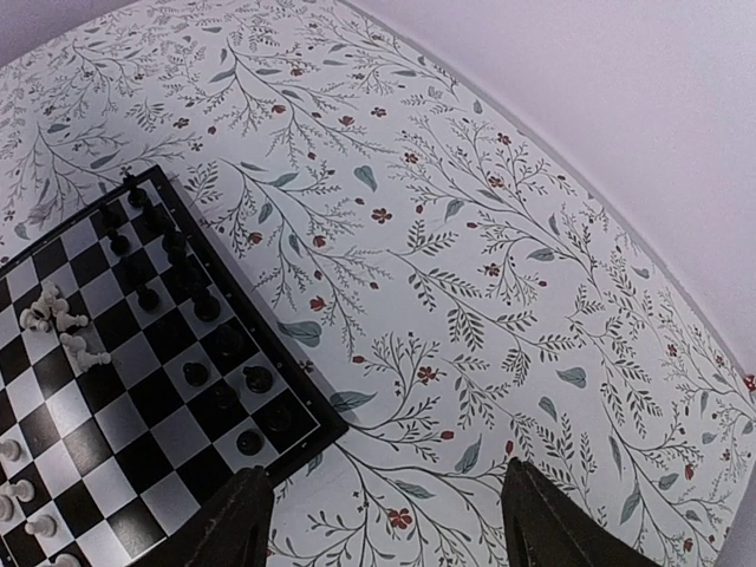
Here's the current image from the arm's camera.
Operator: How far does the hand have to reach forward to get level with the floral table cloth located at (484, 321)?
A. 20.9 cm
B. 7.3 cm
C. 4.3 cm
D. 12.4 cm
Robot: A. 20.9 cm
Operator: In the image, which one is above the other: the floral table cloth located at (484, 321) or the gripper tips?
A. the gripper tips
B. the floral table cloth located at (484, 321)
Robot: B. the floral table cloth located at (484, 321)
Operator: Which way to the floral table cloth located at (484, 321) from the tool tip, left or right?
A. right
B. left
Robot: A. right
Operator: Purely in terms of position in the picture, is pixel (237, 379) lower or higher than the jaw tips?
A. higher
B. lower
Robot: A. higher
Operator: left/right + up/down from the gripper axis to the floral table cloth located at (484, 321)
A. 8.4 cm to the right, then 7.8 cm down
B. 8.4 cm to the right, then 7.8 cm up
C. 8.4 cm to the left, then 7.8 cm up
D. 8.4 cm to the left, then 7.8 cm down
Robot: A. 8.4 cm to the right, then 7.8 cm down
